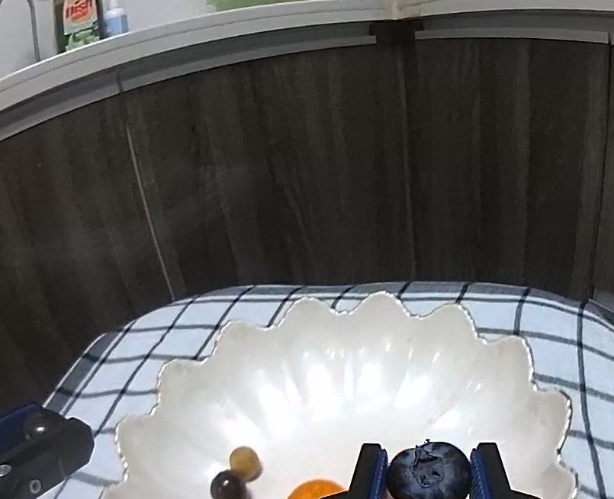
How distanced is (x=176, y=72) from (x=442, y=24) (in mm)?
381

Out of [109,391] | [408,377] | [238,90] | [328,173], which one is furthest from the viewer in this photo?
[328,173]

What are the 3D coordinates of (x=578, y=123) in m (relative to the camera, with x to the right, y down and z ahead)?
(0.304, -0.161, 0.471)

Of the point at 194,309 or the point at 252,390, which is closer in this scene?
the point at 252,390

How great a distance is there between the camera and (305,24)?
2.074 ft

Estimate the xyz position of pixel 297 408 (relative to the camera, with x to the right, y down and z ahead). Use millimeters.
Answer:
(-11, 123, 354)

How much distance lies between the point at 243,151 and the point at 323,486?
1.721ft

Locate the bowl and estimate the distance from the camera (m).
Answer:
(345, 324), 0.371 m

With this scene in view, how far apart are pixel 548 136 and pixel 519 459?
429 mm

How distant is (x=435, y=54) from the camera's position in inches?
25.94

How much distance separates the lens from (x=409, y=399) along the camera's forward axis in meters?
0.330

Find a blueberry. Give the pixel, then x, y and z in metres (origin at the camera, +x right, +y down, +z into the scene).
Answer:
(429,481), at (0.028, 0.056, 0.100)

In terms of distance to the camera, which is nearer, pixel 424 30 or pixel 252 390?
pixel 252 390

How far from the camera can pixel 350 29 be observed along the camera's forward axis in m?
0.684

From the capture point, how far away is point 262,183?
0.706 meters

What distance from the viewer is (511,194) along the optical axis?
607mm

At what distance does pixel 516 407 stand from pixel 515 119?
42.9 cm

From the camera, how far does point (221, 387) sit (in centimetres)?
34.8

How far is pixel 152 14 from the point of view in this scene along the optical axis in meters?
1.005
